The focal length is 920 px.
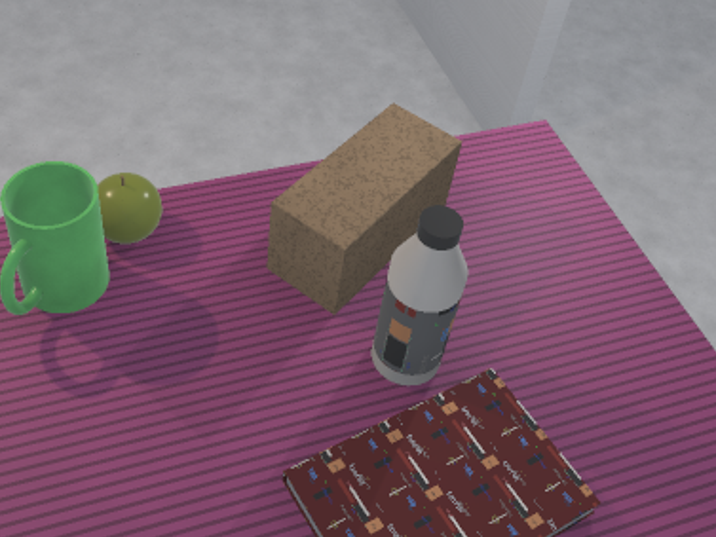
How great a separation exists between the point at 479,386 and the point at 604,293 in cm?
17.0

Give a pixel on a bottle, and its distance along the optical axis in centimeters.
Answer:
(420, 298), 64.8 centimeters

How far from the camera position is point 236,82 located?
188.3 centimetres

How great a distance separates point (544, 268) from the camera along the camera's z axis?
0.827 m

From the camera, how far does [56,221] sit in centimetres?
74.9

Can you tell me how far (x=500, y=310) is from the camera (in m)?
0.791

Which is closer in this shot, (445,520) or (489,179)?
(445,520)

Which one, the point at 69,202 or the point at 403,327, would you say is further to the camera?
the point at 69,202

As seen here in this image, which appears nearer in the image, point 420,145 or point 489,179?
point 420,145

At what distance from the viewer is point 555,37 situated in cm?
161.9

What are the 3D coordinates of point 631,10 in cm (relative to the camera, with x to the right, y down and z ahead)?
(65.6, -62.0, 221.1)

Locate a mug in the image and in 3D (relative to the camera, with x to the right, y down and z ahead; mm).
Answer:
(54,253), at (-227, -11, 680)

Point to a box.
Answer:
(359, 205)

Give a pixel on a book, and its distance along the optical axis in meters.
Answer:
(437, 499), 0.656 meters

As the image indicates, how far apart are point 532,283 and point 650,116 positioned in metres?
1.279

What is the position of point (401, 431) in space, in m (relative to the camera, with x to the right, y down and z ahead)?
(0.032, 0.119, 0.687)

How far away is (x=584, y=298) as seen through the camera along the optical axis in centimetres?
81.0

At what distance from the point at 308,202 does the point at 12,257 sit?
0.228m

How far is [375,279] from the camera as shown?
2.612ft

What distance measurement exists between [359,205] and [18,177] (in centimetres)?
26.5

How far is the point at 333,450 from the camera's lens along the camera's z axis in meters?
0.670
